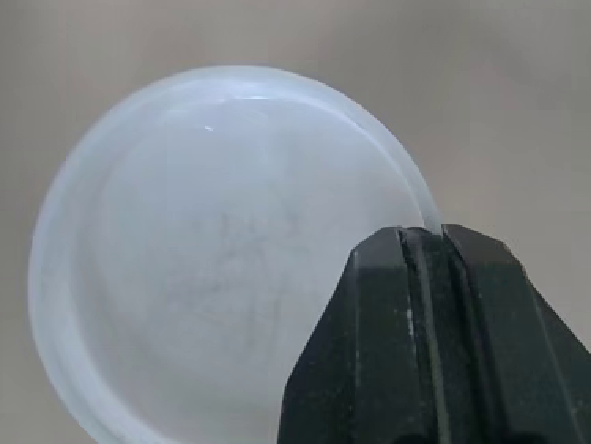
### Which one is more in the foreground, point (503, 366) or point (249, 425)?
Point (503, 366)

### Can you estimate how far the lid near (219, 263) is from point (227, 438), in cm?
Approximately 2.9 cm

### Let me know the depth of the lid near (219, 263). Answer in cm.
Approximately 11.1 cm

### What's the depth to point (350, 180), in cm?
Approximately 11.1 cm

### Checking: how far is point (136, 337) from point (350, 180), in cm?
Approximately 4.5 cm

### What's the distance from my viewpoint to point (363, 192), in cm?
Approximately 11.0 cm

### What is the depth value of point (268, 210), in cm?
Approximately 11.1 cm

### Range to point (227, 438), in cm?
Approximately 10.6 cm

